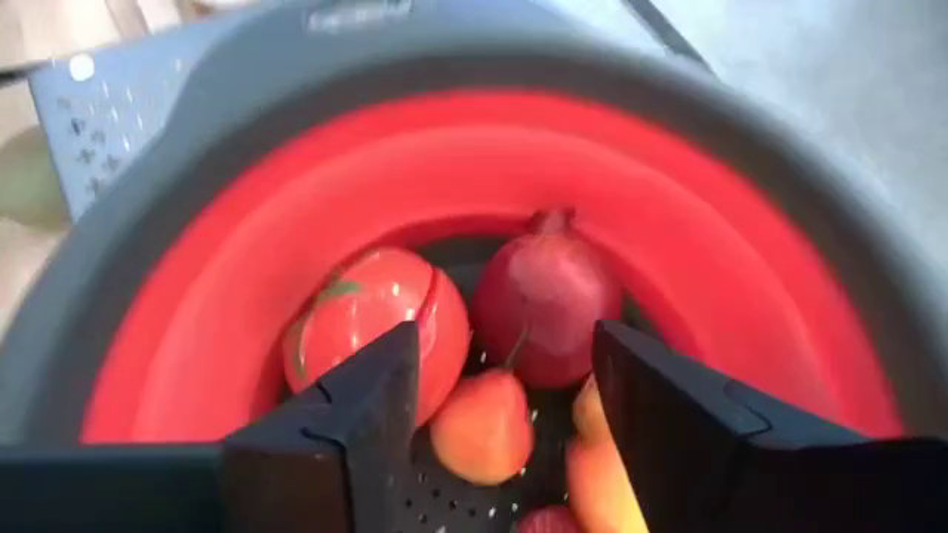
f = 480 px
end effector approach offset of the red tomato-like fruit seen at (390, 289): 2.7 centimetres.
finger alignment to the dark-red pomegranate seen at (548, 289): Right: 1.2 centimetres, up: 0.1 centimetres.
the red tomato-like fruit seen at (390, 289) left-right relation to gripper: Left.
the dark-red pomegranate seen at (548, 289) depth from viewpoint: 13.8 centimetres.
